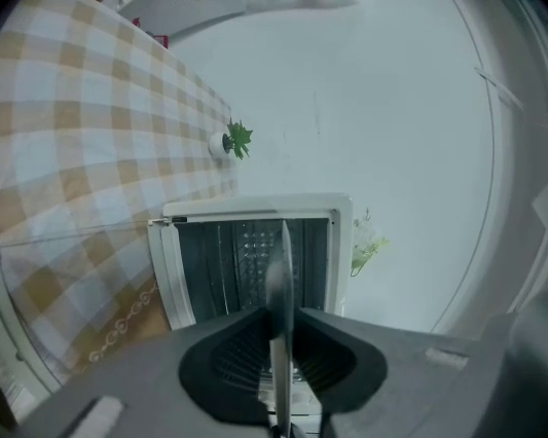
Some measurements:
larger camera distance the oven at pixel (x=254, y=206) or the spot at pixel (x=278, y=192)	spot at pixel (x=278, y=192)
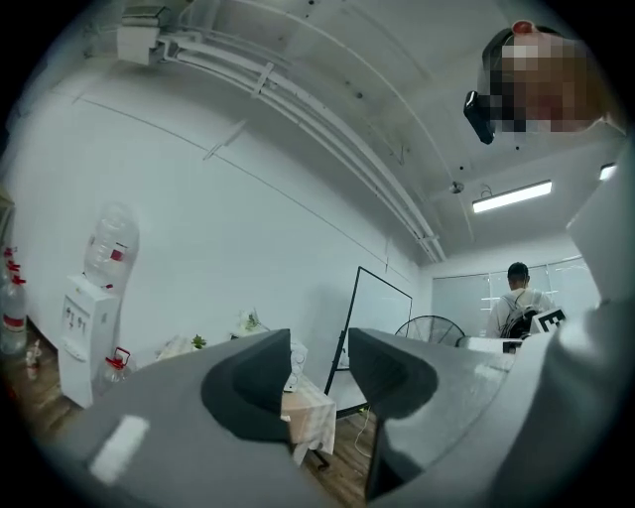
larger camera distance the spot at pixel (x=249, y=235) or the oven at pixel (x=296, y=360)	spot at pixel (x=249, y=235)
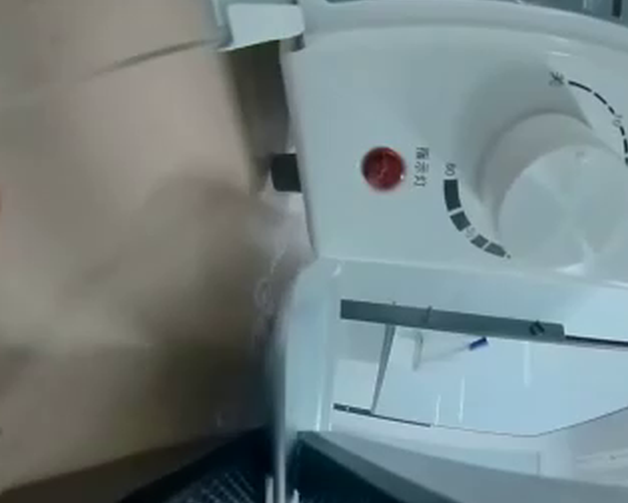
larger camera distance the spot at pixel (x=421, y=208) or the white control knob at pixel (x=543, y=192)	spot at pixel (x=421, y=208)
